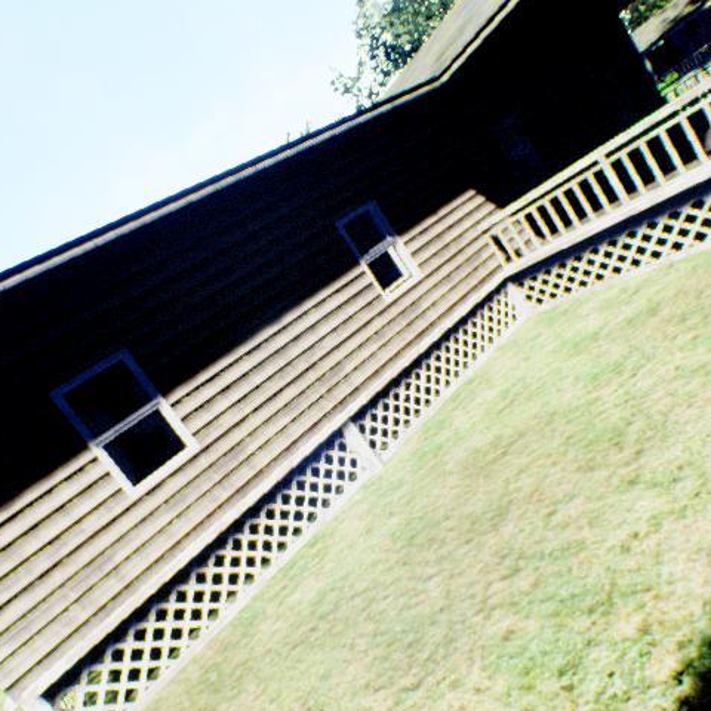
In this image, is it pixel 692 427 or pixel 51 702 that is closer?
pixel 692 427

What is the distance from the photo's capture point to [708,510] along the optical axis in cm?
328

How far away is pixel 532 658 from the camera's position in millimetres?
2930

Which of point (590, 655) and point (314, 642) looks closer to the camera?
point (590, 655)

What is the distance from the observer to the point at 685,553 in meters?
3.07

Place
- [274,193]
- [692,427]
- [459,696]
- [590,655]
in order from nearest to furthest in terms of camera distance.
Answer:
1. [590,655]
2. [459,696]
3. [692,427]
4. [274,193]

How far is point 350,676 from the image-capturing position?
3.62m

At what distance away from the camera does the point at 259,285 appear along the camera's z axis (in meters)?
7.01

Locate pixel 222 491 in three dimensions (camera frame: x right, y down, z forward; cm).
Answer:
(-176, 179, 596)

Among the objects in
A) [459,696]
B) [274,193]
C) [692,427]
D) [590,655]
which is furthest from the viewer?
[274,193]

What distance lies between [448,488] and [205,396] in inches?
130

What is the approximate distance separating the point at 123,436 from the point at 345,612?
12328 millimetres

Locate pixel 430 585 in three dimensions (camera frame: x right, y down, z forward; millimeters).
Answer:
(646, 2040, 4103)

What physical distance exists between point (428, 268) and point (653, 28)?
51.3 meters

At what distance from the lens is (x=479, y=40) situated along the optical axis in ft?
25.1

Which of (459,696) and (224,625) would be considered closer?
(459,696)

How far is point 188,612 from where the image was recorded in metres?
5.43

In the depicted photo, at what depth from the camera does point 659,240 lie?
31.2ft

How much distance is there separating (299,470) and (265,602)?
6.03 feet

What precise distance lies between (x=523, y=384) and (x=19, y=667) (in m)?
7.05

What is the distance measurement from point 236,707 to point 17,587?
2.68 meters

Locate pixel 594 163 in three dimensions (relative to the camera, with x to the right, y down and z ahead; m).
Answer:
(5.80, -4.66, 12.84)

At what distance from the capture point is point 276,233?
7.39 m
